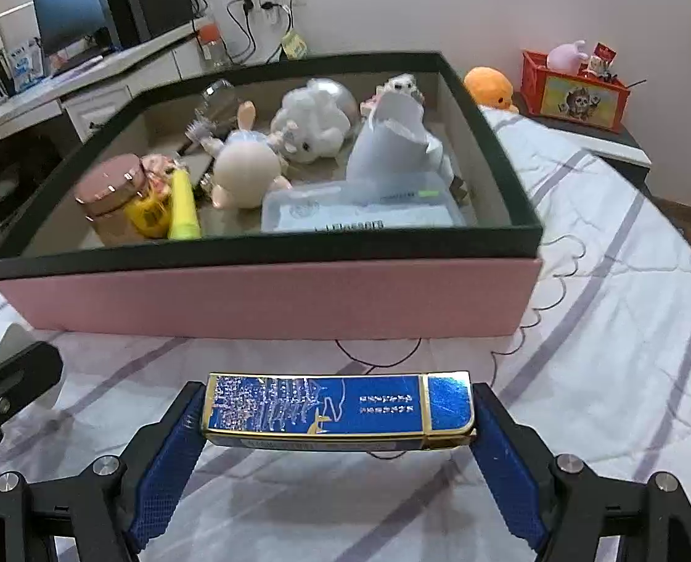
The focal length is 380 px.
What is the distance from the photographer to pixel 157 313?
15.7 centimetres

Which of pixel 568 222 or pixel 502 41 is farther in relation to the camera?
pixel 502 41

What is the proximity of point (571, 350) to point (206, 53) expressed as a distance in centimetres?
140.6

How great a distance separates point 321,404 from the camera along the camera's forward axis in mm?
100

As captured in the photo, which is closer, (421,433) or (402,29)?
(421,433)

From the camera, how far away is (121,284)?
0.472 ft

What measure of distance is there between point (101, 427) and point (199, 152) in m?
0.234

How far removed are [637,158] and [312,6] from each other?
3.744ft

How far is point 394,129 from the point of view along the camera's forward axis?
0.556 ft

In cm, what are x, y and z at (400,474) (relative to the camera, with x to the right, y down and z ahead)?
(2.0, 6.9, 12.3)

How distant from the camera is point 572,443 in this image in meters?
0.119

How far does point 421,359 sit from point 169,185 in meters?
0.192

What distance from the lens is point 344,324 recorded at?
0.507 feet

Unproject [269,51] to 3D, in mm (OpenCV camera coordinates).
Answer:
(-273, -843, 1192)

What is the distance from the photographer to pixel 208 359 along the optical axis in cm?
16.3

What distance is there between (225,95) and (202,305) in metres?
0.218

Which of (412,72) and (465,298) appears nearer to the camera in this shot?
(465,298)

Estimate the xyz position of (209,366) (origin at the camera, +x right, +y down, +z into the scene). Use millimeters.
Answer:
(-61, 38, 161)

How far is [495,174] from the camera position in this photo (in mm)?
163

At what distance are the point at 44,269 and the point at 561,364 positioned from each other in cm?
24.3

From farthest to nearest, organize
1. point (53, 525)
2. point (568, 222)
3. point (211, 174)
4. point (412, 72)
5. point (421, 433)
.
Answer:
point (412, 72), point (211, 174), point (568, 222), point (421, 433), point (53, 525)

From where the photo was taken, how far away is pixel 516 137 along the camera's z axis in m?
0.267

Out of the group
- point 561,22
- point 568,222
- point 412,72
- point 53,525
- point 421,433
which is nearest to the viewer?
point 53,525
